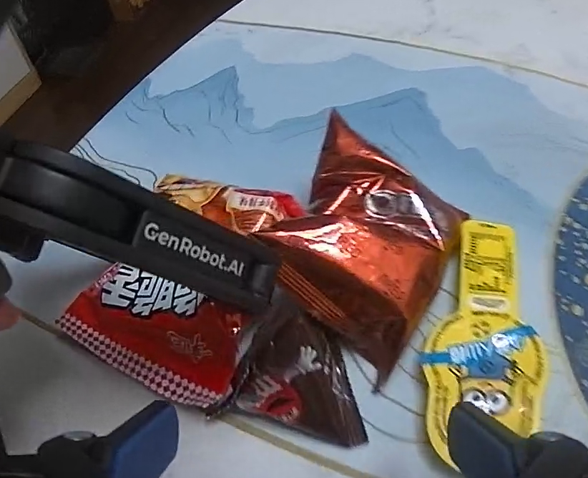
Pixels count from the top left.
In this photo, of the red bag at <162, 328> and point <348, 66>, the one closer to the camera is the red bag at <162, 328>.
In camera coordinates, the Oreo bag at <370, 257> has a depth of 8.0 inches.
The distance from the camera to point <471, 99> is 12.6 inches.
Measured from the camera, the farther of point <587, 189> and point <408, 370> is point <587, 189>.
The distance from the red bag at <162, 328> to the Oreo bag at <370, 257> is 3.6 inches.
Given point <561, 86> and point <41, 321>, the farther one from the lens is point <561, 86>.
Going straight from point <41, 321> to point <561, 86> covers 13.9 inches.
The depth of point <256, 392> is 7.9 inches.
